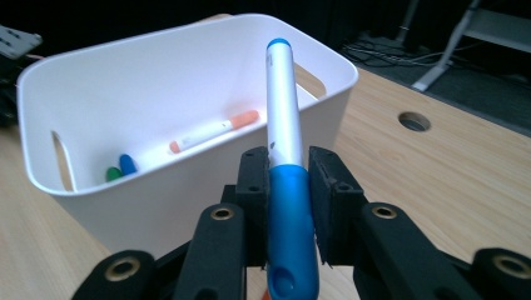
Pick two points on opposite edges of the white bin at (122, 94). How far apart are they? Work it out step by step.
Real size ≈ 22.7 cm
Opposite edges: (29, 174), (347, 99)
Apparent size = √((347 − 29)² + (174 − 99)²) = 327 px
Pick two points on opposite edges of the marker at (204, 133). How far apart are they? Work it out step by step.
Real size ≈ 13.0 cm
Opposite edges: (171, 147), (257, 113)
Apparent size = √((257 − 171)² + (147 − 113)²) = 92 px
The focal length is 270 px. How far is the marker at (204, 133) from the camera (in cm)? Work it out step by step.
Depth = focal length × real size / apparent size = 270 × 13.0 / 92 = 38.2 cm
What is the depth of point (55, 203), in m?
0.309
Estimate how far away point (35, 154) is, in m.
0.173
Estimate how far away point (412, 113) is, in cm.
44.2
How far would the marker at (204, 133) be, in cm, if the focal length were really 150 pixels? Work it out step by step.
Depth = focal length × real size / apparent size = 150 × 13.0 / 92 = 21.2 cm
